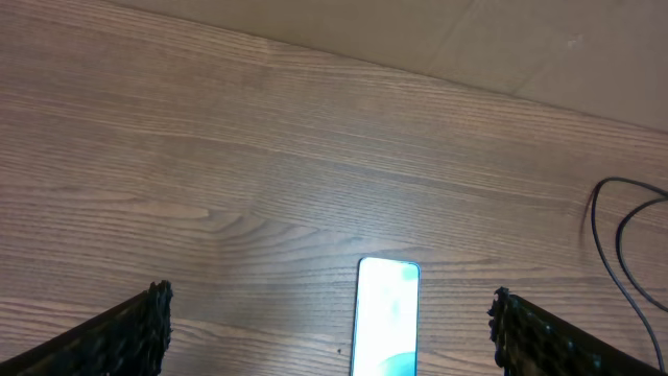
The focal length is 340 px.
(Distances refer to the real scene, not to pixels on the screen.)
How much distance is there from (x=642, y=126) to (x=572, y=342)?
0.669 m

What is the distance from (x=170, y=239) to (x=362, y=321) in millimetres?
237

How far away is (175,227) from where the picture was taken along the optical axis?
388 mm

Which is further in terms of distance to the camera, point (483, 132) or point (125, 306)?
point (483, 132)

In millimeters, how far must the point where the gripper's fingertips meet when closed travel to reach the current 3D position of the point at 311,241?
317

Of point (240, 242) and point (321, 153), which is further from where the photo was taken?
point (321, 153)

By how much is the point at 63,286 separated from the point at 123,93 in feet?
0.766

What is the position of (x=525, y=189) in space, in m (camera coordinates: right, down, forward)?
(0.271, 0.001, 0.479)

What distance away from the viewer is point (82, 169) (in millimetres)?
388

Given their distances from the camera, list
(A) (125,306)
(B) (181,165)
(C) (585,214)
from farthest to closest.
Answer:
(C) (585,214) > (B) (181,165) > (A) (125,306)

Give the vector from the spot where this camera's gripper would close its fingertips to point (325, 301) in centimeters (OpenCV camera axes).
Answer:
(-1.1, 9.7, 29.8)

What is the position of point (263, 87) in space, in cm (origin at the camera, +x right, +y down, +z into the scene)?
(-9.6, -13.6, 45.5)

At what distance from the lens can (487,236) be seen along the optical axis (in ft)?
1.477

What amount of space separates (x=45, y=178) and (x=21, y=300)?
131 mm

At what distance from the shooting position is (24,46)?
41.7 cm

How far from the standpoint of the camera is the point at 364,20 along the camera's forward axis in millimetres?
418

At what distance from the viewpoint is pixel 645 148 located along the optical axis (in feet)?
1.759

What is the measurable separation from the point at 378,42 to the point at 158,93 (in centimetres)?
29.3

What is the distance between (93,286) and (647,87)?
73.8cm

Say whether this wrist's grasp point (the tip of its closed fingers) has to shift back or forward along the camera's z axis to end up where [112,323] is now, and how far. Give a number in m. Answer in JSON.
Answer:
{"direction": "back", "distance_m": 0.022}

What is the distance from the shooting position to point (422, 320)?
406mm

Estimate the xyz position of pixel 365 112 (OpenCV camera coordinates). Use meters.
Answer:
(0.043, -0.106, 0.470)

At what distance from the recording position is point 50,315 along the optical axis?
34.4 centimetres

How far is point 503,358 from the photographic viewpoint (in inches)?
3.80

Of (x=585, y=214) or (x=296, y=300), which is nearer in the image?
(x=296, y=300)

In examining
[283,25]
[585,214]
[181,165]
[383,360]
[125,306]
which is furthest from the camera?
[585,214]

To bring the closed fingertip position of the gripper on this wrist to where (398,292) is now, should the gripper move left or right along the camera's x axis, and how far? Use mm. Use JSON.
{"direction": "right", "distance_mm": 76}
